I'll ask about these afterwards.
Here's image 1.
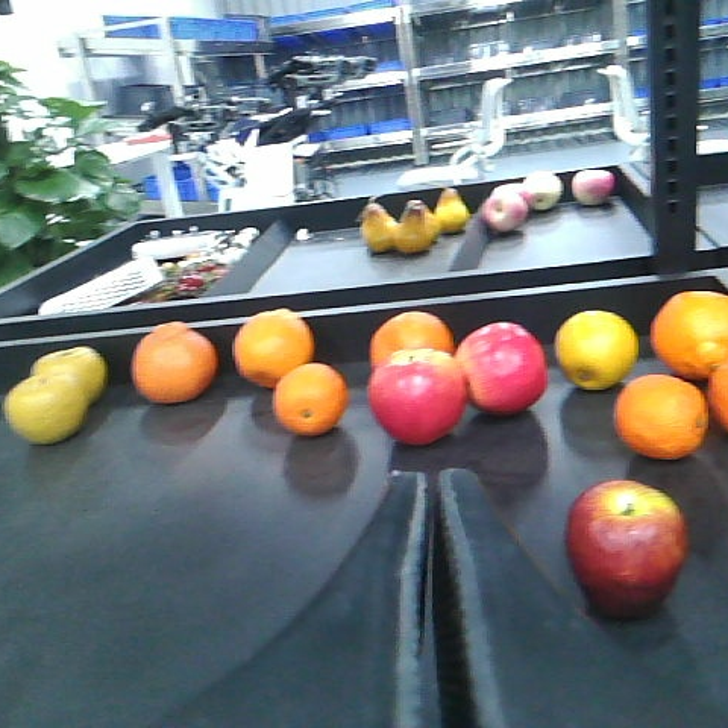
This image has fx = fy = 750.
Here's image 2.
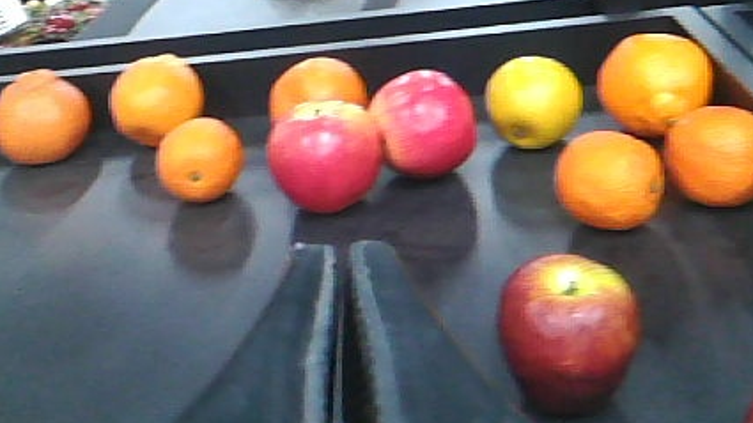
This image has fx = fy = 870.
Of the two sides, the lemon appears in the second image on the right.
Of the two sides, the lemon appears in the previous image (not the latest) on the right.
